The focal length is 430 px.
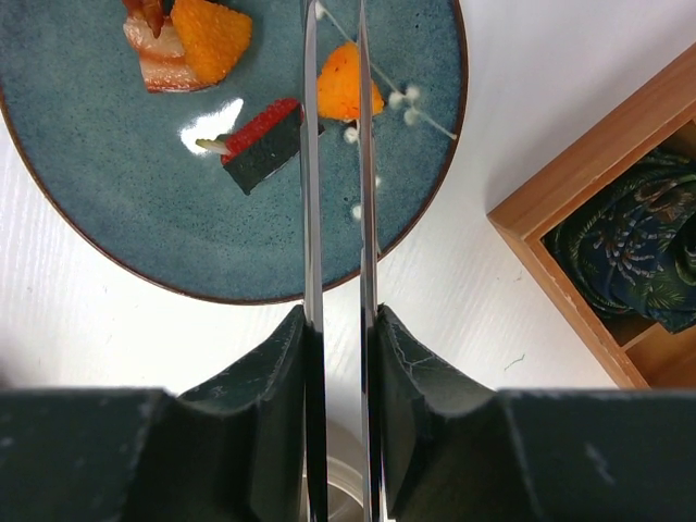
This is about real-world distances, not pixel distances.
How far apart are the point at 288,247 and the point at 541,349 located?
17.6cm

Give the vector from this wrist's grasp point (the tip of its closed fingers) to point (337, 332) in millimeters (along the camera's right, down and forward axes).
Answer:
(-4, 26, 114)

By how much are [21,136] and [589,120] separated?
28.5cm

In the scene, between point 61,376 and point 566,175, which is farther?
point 61,376

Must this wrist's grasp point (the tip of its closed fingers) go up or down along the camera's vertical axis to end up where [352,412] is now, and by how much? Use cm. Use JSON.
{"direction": "down", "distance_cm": 8.4}

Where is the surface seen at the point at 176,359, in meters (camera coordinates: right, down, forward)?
(-0.107, 0.061, 0.265)

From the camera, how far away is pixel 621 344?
221mm

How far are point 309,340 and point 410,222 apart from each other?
0.118 meters

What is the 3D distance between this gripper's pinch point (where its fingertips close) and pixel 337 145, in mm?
103

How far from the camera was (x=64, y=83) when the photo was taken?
19.8 centimetres

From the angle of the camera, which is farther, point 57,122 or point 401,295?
point 401,295

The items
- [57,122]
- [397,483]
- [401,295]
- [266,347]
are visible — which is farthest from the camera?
[401,295]

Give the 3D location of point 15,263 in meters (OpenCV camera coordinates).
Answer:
(-0.190, 0.001, 0.240)

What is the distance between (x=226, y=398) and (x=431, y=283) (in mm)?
199

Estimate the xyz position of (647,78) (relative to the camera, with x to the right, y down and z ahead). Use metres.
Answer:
(0.159, -0.097, 0.223)

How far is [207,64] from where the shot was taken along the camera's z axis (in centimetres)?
18.3

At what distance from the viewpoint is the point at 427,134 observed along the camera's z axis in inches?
8.14

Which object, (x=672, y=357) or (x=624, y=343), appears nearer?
(x=624, y=343)

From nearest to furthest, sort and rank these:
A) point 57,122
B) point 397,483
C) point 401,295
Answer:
point 397,483, point 57,122, point 401,295

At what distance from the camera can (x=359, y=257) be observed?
22.2 centimetres

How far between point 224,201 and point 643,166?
20.6 cm

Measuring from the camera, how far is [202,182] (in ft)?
0.727

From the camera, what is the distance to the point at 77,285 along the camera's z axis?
0.808 feet

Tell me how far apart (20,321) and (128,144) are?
134 mm

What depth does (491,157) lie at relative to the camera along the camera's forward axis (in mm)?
233

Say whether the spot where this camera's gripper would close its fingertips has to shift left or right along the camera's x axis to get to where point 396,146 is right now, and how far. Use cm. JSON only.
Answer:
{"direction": "right", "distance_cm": 2.6}

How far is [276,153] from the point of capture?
193mm
